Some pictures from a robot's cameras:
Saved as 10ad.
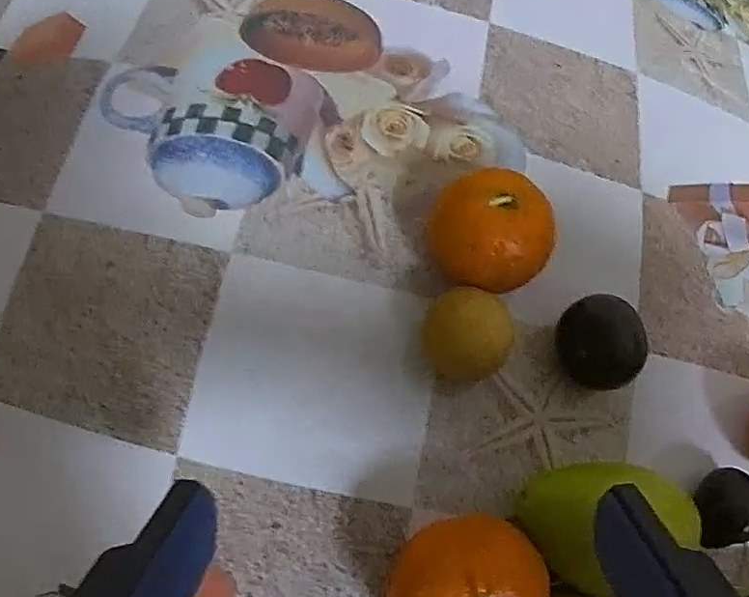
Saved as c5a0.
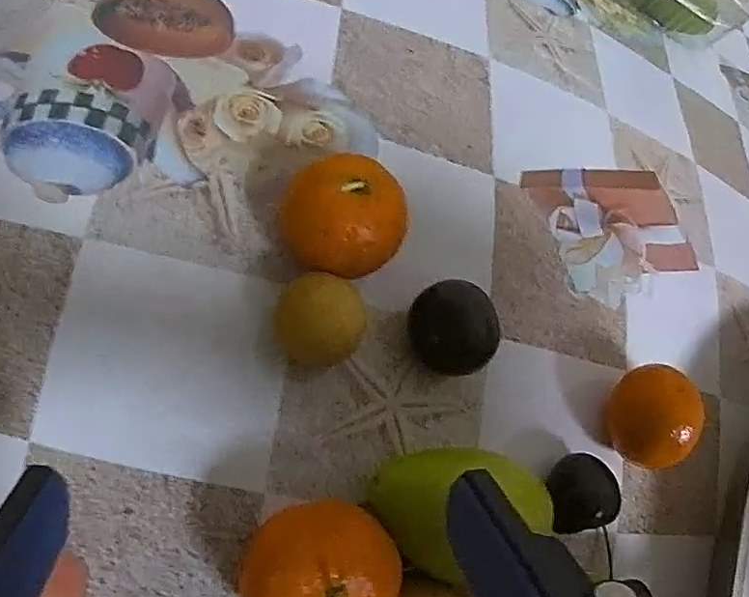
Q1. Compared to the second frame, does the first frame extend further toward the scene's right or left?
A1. left

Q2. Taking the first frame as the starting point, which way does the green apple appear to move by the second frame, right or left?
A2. left

